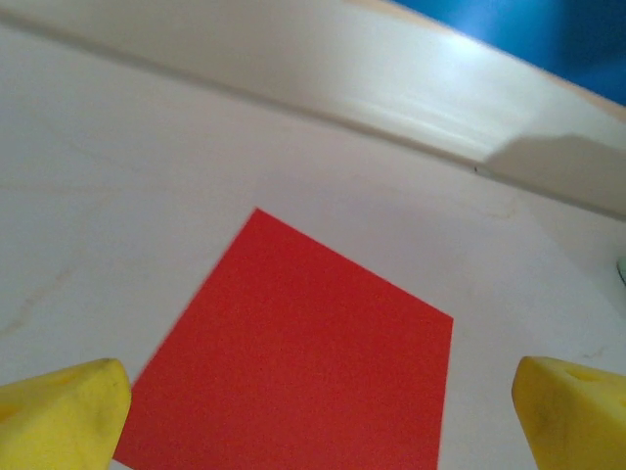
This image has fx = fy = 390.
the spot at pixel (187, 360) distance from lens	232 mm
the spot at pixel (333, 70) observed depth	414 mm
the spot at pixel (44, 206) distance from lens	255 mm
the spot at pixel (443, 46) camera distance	398 mm
